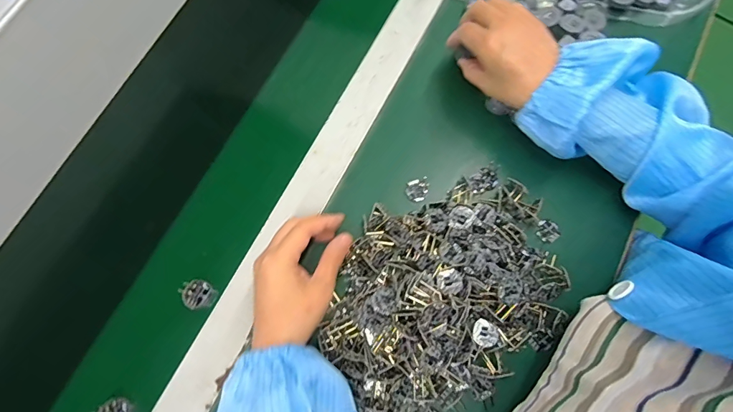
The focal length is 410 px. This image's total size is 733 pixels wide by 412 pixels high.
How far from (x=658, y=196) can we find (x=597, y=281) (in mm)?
102

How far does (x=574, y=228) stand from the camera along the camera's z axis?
1.474 feet

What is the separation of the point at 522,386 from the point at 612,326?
0.122m

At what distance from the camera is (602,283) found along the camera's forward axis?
0.424 m

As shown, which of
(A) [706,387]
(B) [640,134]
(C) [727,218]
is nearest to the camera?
(A) [706,387]

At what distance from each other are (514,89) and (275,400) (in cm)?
33.7

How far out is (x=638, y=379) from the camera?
26.1cm

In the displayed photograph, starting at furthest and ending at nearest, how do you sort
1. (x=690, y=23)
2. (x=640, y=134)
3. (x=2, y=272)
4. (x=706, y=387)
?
1. (x=690, y=23)
2. (x=2, y=272)
3. (x=640, y=134)
4. (x=706, y=387)

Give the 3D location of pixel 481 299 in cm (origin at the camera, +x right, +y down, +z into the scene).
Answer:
(10.9, 8.8, 38.8)

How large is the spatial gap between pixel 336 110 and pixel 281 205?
12.5cm

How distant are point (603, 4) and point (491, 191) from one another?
0.277 m

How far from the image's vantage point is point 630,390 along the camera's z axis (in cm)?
25.8

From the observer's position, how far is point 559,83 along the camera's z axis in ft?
1.194

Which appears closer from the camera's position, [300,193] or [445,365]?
[445,365]

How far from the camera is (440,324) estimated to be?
1.235 feet

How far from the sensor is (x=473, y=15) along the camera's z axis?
1.374ft

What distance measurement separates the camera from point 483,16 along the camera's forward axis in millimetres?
405

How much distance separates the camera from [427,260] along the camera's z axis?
1.307 feet

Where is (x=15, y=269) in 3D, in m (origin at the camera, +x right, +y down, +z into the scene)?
(-0.349, 0.063, 0.408)

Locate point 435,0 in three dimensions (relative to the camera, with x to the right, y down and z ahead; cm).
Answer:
(8.5, -25.2, 50.4)

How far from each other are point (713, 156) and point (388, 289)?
307mm

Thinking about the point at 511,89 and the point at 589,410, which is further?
the point at 511,89
